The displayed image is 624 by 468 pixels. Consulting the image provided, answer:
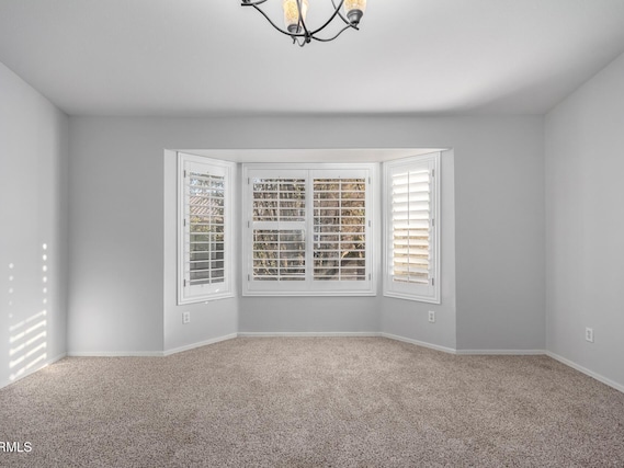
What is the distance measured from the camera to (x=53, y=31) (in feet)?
7.80

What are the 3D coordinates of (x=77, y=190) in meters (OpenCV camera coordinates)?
(-2.36, -0.44, 3.63)

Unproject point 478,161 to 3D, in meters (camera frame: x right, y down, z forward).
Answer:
(1.70, -0.74, 3.77)

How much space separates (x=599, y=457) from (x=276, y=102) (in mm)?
3390

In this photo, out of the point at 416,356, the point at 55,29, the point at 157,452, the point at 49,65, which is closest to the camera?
the point at 157,452

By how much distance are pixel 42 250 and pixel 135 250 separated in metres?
0.77

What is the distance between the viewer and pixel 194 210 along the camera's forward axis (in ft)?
13.0

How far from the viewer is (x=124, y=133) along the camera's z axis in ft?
12.1

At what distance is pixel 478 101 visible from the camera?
3438mm

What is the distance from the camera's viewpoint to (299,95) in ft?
10.8

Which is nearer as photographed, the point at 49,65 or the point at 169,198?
the point at 49,65

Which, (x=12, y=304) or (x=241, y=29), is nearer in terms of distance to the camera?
(x=241, y=29)

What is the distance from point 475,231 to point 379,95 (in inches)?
66.0

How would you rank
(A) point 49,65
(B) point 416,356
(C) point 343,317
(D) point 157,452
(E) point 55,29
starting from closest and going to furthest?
(D) point 157,452 < (E) point 55,29 < (A) point 49,65 < (B) point 416,356 < (C) point 343,317

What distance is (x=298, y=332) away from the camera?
429cm

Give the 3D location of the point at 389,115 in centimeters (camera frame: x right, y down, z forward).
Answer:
(79, -121, 376)

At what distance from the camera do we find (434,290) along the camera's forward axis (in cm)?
391

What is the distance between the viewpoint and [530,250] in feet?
12.3

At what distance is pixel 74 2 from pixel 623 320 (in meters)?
4.33

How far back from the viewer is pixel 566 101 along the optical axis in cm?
344

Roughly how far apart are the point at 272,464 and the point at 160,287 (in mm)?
2317

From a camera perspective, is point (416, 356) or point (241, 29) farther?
point (416, 356)

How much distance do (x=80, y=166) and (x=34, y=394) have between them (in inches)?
83.7
